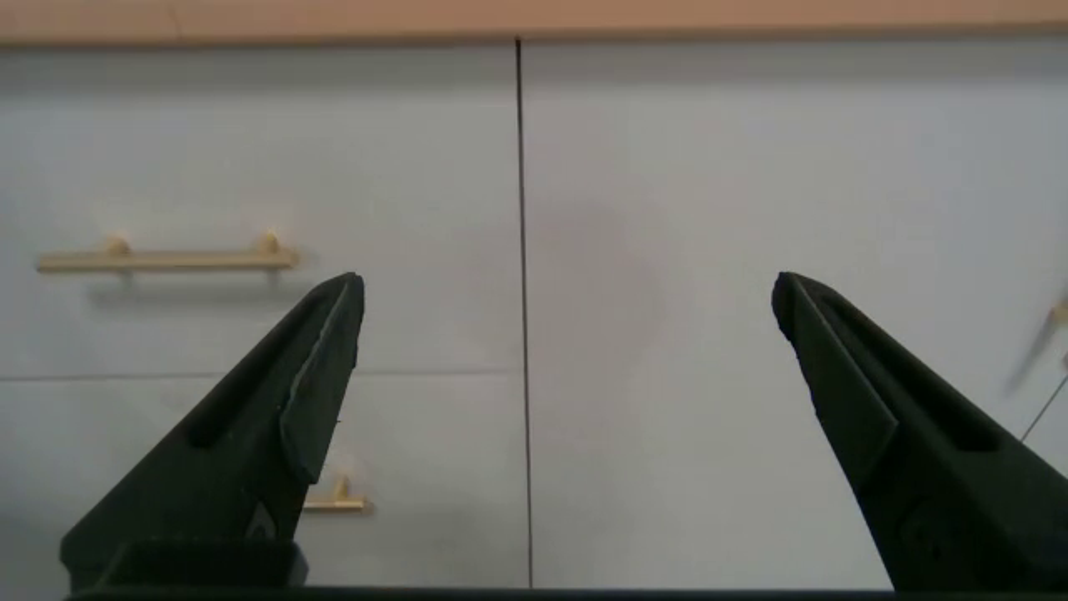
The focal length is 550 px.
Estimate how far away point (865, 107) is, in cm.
29.0
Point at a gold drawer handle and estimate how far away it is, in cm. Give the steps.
Location: (269, 257)
Endpoints: (43, 255), (294, 250)
Size in the image = √((294 − 43)² + (255 − 250)²) = 251 px
Physical size ≈ 14.2 cm
Distance = focal length × physical size ÷ size in the image = 550 × 14.2 ÷ 251 = 31.1 cm
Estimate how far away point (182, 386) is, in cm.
39.2
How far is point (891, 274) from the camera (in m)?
0.359
